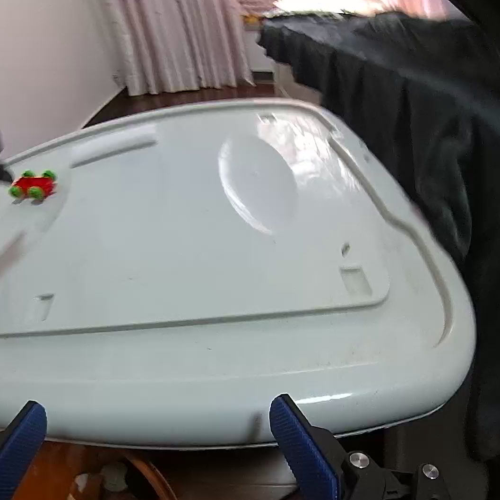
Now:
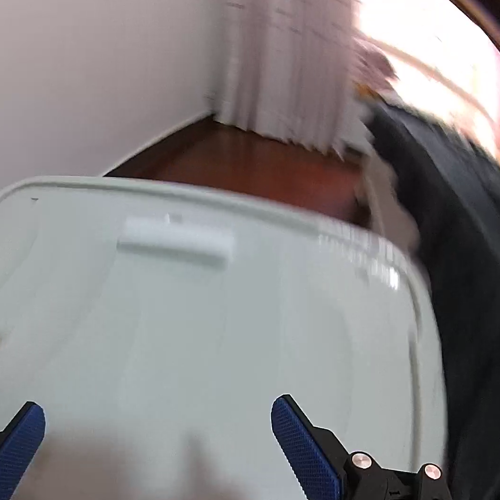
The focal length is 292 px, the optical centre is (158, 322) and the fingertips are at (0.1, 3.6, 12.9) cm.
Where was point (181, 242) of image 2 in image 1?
[115, 144]
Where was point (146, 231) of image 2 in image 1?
[88, 148]
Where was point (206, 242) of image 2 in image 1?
[134, 136]
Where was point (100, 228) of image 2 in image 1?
[54, 164]
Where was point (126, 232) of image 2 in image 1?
[74, 155]
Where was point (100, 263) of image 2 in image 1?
[61, 182]
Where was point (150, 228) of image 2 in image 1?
[90, 145]
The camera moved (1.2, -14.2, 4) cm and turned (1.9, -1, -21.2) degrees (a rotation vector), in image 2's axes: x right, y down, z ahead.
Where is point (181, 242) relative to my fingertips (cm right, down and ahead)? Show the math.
In image 1: (115, 144)
Lens distortion: too large to triangulate
Estimated depth ≈ 28.4 cm
Right of the camera ≈ 2.3 cm
Down from the camera ≈ -8.0 cm
From the fingertips = (right, down, depth) − fingertips = (2.3, -8.0, 28.4) − (0.1, 3.6, 12.9) = (2.2, -11.6, 15.5) cm
Between the fingers? no
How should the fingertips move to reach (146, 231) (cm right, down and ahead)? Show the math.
In image 1: (88, 148)
Lens distortion: too large to triangulate
Estimated depth ≈ 29.4 cm
Right of the camera ≈ -1.3 cm
Down from the camera ≈ -9.5 cm
From the fingertips = (right, down, depth) − fingertips = (-1.3, -9.5, 29.4) − (0.1, 3.6, 12.9) = (-1.4, -13.1, 16.5) cm
Between the fingers? no
